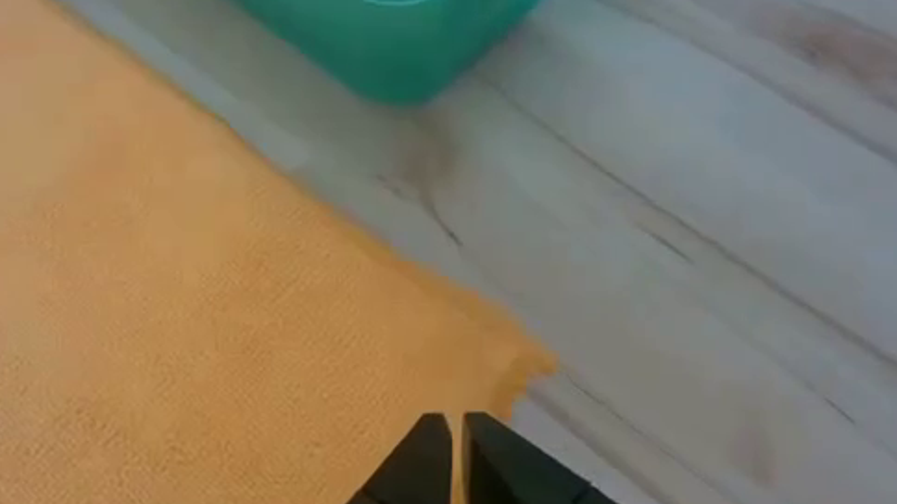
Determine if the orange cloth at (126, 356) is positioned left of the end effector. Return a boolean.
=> True
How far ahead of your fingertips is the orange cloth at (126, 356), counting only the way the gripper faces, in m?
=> 0.054 m
